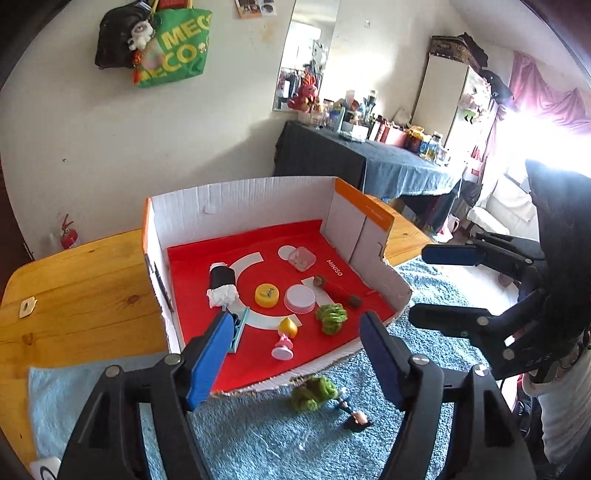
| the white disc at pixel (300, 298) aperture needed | 40 millimetres |
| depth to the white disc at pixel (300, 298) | 282 millimetres |
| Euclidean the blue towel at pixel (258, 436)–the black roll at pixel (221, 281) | 181 millimetres |
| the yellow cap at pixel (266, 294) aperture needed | 31 millimetres |
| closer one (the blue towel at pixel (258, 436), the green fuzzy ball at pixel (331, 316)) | the blue towel |
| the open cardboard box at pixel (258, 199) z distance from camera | 317 millimetres |
